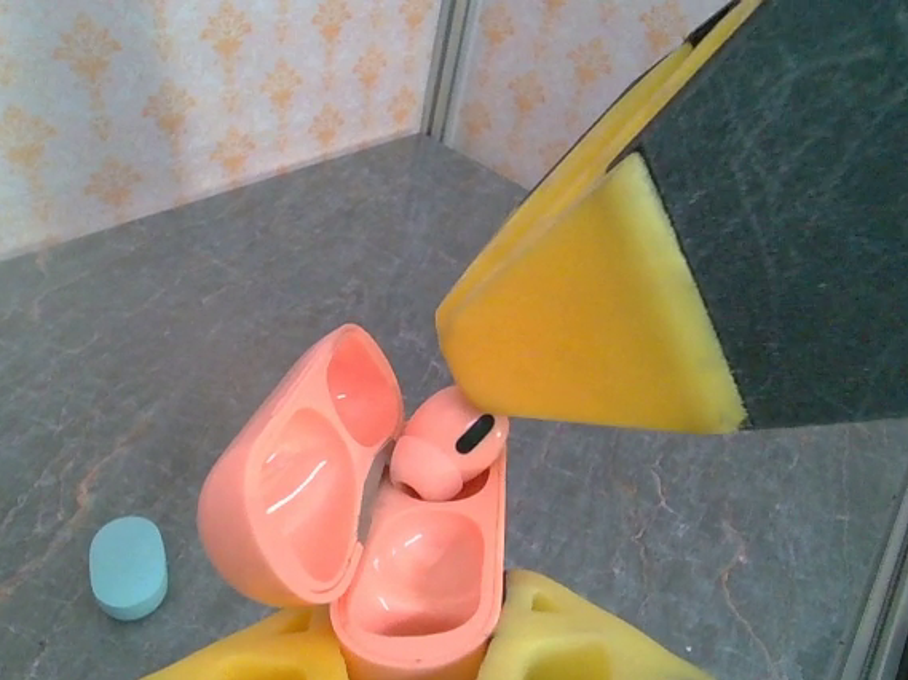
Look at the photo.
1. Find the true width of the closed teal oval case located at <130, 565>. (Unit: m) Round it.
0.04 metres
2. Who's farther from the camera here, the closed teal oval case located at <130, 565> or the open coral case located at <418, 599>?
the closed teal oval case
3. What's the distance from my viewpoint to the coral-pink charging case located at <407, 640> (m)? Round it.
0.07 metres
